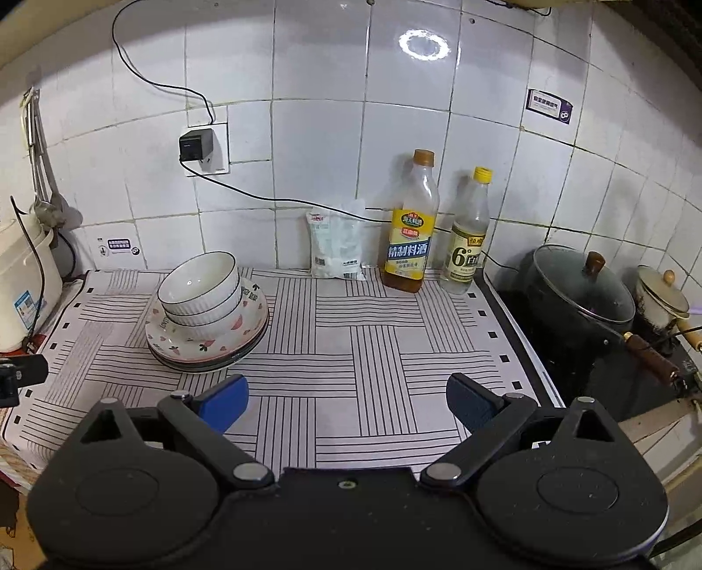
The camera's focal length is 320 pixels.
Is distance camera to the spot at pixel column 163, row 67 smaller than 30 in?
yes
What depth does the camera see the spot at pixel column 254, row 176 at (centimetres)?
Estimated at 53.0 cm.
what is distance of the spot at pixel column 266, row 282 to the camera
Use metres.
It's 0.605 m away.
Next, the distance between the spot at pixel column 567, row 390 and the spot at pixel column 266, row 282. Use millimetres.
Around 627 mm.
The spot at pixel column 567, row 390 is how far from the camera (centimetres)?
I'd estimate 52.3 cm.
